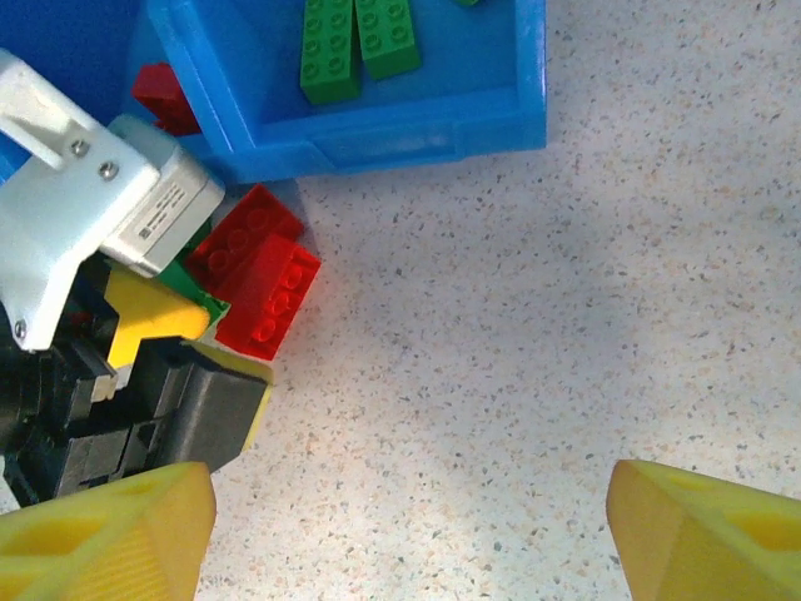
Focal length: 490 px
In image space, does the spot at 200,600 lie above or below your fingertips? In the picture, the spot at 200,600 is below the fingertips.
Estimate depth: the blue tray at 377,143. Somewhere near 241 mm.
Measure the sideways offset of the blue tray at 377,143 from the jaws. Close to 15 mm to the left.
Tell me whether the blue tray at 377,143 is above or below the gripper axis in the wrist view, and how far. About 37 mm up.
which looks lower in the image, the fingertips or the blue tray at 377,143 In the image, the fingertips appear lower than the blue tray at 377,143.
